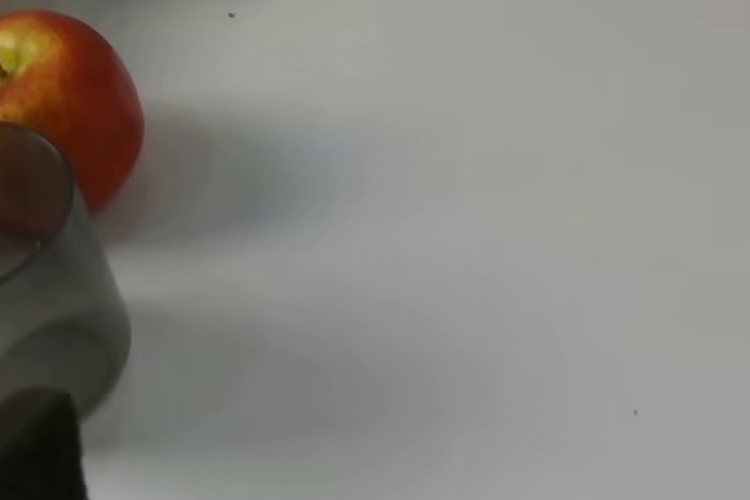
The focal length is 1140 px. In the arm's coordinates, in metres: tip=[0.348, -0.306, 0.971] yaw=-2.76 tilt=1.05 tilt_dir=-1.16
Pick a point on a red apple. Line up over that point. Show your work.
Red apple: pixel (31, 94)
Where the gripper would land: below the picture
Gap right in the picture ≈ -0.169 m
Gap up in the picture ≈ 0.213 m
Picture right, in the arm's axes = (cos(yaw), sin(yaw)) = (cos(-2.76), sin(-2.76)) = (-0.928, -0.372)
Picture up, in the arm's axes = (-sin(yaw), cos(yaw)) = (0.372, -0.928)
Move = gap right × picture right + gap up × picture up = -0.169 × (-0.928, -0.372) + 0.213 × (0.372, -0.928) = (0.236, -0.135) m
Goal = tip + move = (0.348, -0.306) + (0.236, -0.135) = (0.584, -0.441) m
Length of the move = √(0.236² + (-0.135)²) = 0.272 m
Already lined up (within 0.02 m)? 0.272 ≥ 0.02, so no
